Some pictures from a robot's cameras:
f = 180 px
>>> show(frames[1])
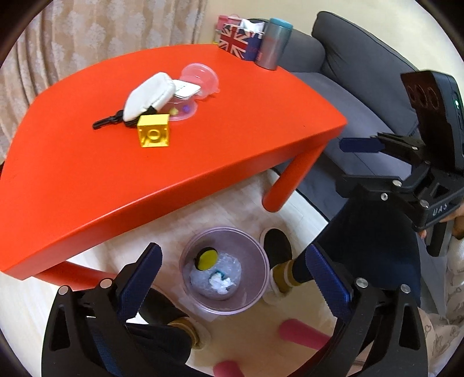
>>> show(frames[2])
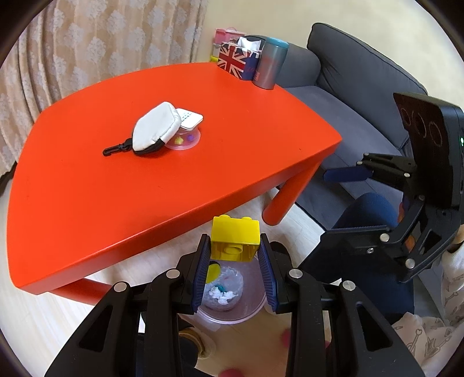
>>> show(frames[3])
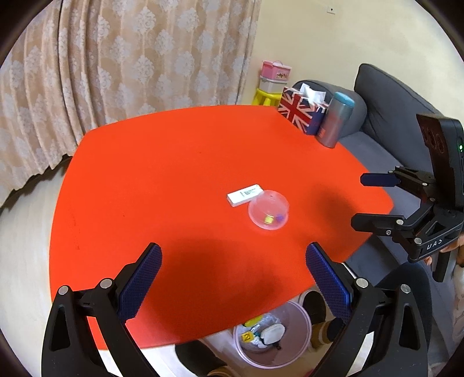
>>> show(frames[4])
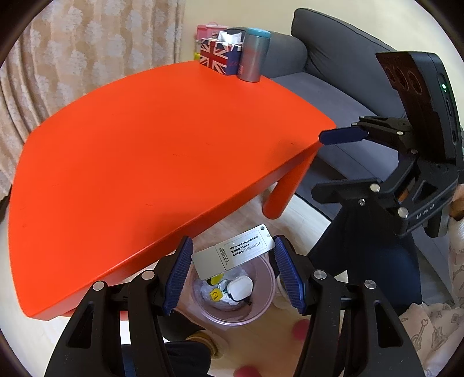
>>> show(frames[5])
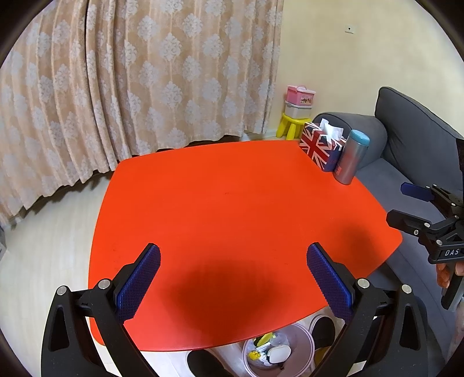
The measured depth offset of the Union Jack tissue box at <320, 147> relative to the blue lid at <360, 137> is 0.13 m.
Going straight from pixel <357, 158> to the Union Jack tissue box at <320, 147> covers 0.13 m.
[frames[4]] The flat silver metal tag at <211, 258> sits 0.11 m from the camera.
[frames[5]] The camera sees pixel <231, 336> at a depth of 0.19 m.
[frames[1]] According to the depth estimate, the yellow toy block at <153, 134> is 0.17 m from the camera.
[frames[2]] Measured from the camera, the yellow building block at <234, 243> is 0.11 m away.
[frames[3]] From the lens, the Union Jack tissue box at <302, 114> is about 0.46 m away.
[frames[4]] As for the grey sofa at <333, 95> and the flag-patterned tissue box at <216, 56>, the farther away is the grey sofa.
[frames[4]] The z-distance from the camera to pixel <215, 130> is 0.27 m.
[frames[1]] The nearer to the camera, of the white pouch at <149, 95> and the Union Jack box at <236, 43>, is the white pouch.
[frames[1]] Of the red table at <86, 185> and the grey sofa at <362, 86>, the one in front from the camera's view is the red table.
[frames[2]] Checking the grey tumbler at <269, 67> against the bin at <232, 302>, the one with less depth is the grey tumbler.
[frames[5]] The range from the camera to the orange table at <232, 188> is 0.42 m.
